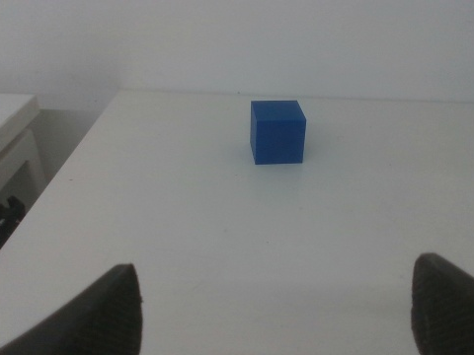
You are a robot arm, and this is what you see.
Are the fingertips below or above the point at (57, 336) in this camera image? In the camera image, the fingertips are above the point at (57, 336).
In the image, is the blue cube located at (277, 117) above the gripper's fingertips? Yes.
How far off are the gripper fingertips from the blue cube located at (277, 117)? It measures 34.0cm.
